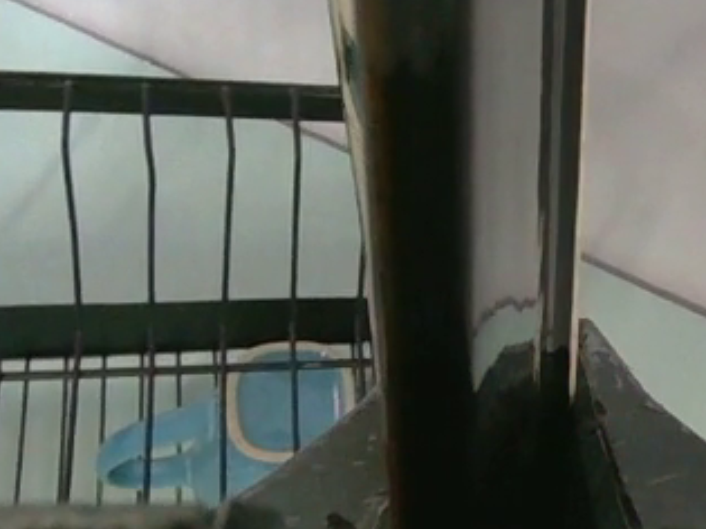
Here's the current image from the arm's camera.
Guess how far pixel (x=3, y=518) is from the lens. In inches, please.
1.5

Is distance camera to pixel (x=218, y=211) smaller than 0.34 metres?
No

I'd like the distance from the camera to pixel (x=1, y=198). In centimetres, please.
56.7

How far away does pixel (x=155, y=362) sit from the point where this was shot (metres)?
0.476

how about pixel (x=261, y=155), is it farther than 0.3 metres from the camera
Yes

